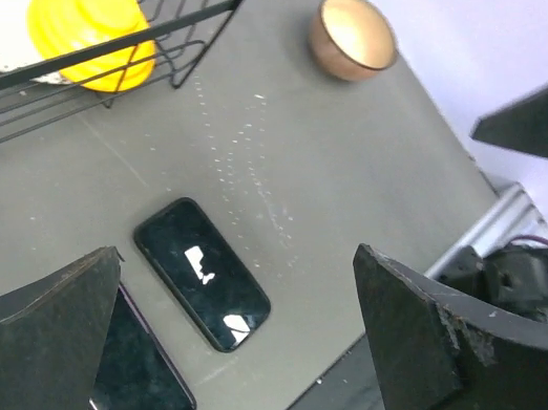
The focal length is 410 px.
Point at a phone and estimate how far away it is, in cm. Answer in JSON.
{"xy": [186, 250], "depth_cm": 40.3}
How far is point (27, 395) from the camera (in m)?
0.087
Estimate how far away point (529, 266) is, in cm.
41.8
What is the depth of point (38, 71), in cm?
25.5
